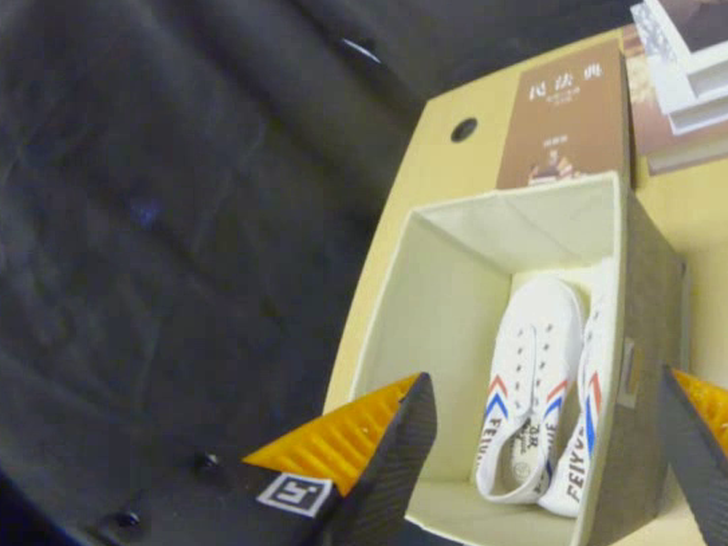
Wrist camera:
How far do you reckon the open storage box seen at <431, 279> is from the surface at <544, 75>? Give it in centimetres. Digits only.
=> 40.6
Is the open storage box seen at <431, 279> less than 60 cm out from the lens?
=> Yep
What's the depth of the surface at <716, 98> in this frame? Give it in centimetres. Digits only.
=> 26.3
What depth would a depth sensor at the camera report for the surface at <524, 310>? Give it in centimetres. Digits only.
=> 40.3
